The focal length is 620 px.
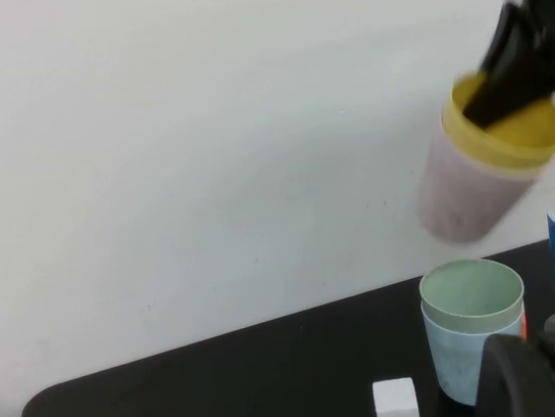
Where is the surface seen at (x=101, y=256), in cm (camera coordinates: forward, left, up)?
(60.5, 17.0, -4.6)

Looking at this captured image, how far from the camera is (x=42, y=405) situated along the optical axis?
2.068ft

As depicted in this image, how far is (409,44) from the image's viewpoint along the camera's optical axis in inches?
23.55

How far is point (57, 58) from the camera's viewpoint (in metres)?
0.52

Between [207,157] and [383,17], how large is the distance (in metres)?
0.21

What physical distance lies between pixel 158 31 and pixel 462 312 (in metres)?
0.35

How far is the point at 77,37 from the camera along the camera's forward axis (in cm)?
51.9

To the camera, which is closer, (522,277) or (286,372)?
(286,372)

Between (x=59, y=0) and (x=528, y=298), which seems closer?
(x=59, y=0)

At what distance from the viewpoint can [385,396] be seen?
51.2 centimetres

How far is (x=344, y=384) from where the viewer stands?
0.57 metres

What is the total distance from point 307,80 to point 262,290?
23.1 centimetres

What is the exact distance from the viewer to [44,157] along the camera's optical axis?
21.75 inches

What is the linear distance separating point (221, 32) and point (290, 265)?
9.97 inches

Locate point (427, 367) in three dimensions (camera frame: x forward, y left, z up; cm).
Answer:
(57.2, -14.0, -14.8)

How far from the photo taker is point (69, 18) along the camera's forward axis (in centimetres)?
51.2

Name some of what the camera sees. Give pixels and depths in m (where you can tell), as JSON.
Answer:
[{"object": "pink cup", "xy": [461, 200]}, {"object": "yellow cup", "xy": [514, 132], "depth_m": 0.373}, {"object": "green cup", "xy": [472, 294], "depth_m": 0.534}, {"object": "blue cup", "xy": [455, 362], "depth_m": 0.494}]

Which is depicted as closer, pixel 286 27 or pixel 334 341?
pixel 286 27
